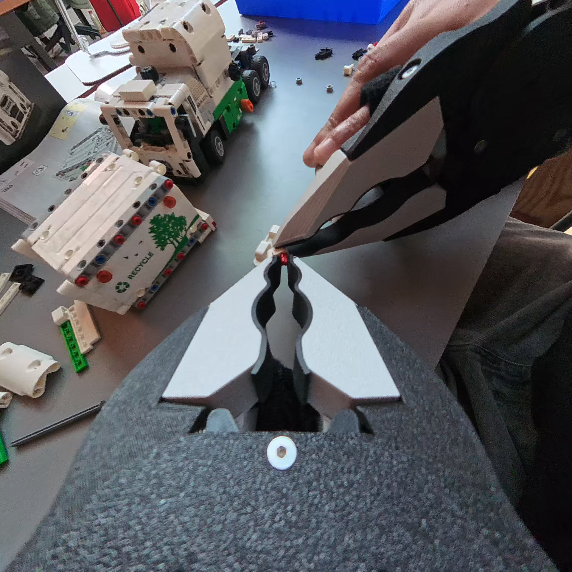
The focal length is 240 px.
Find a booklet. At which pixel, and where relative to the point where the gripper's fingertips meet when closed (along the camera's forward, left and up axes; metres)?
[46,161], offset (0.152, 0.304, 0.144)

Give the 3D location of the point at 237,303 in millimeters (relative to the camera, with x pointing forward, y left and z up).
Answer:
(98, 20, -7)

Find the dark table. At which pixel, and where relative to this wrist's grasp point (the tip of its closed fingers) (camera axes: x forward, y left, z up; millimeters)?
(387, 278), offset (20, -73, -9)

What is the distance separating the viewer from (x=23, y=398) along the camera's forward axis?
0.175 m

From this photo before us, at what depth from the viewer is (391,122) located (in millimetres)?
102

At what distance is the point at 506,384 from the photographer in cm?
24.5

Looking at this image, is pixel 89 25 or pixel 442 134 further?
pixel 89 25

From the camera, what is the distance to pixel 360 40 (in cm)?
32.6

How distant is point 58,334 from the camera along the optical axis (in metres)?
0.195

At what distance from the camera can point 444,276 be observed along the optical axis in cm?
16.6

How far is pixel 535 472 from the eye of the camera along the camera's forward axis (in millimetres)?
195

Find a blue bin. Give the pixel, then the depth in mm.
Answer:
[325,9], 356 mm

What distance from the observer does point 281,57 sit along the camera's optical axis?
33.9 centimetres

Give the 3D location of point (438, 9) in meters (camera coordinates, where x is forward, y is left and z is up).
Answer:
(0.115, -0.073, 0.133)

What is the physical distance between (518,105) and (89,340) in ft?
0.947

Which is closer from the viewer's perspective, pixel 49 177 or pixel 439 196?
pixel 439 196

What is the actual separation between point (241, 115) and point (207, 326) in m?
0.303

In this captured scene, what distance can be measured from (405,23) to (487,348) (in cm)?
29.3

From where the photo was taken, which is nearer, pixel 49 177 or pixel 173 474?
pixel 173 474

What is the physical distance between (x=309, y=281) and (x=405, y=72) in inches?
3.71
